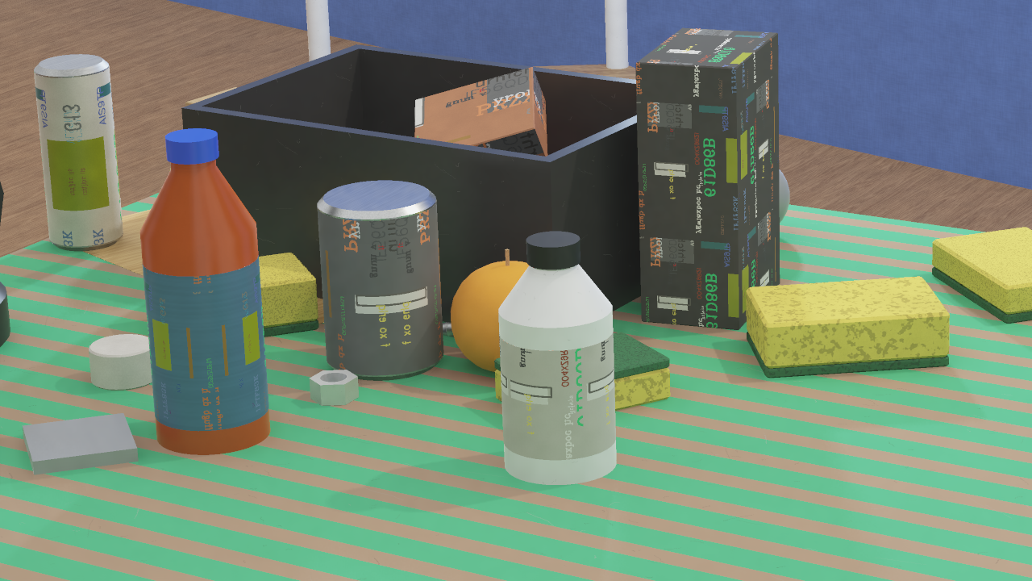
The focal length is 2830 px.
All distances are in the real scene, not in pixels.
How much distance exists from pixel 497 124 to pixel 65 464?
1.397 feet

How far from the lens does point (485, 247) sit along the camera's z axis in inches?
71.78

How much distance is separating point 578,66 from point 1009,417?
201.5 centimetres

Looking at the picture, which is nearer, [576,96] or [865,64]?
[576,96]

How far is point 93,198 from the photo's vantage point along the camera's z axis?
2.02 metres

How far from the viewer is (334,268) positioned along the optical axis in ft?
5.72

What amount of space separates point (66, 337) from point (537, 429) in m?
0.42

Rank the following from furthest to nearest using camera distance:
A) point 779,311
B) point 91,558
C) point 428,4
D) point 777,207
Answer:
point 428,4 > point 777,207 > point 779,311 > point 91,558

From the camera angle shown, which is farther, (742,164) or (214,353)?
(742,164)

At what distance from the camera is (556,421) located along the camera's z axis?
1.58m

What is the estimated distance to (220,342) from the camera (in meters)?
1.63

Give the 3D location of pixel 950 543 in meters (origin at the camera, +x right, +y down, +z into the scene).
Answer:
(0.229, 0.133, 1.494)

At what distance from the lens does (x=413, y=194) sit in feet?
5.76

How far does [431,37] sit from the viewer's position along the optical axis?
560.9cm

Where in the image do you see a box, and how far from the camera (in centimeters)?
(708, 175), 179.7 centimeters

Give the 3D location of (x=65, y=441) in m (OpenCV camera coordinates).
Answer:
(-0.263, 0.088, 1.657)

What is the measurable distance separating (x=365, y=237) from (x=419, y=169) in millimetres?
122

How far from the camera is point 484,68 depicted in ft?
6.63

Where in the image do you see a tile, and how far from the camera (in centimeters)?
[79,444], 165.3 centimeters
